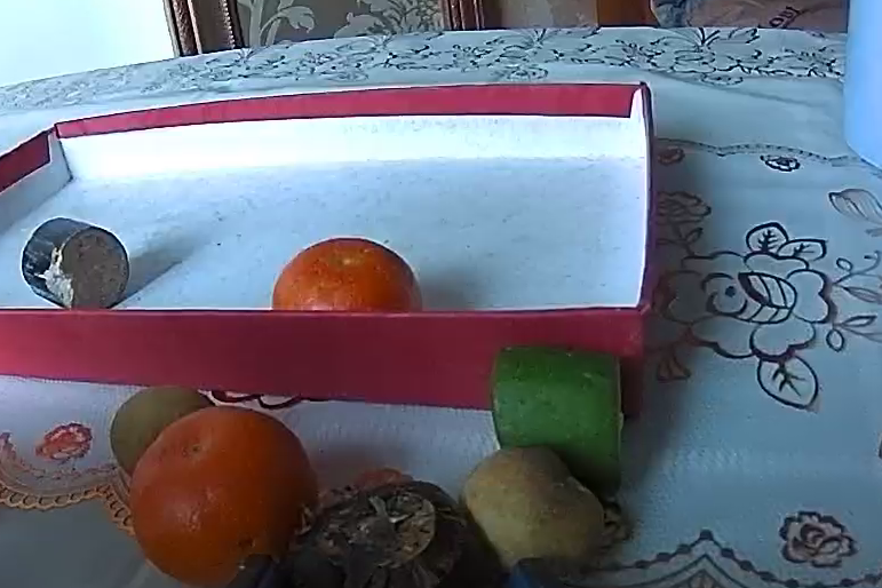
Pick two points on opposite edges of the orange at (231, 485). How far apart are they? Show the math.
Real size ≈ 4.3 cm
Edges: (135, 535), (303, 449)
Size in the image = √((303 − 135)² + (535 − 449)²) = 189 px
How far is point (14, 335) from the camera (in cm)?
26.3
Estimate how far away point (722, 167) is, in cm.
34.9
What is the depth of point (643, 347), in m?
0.21
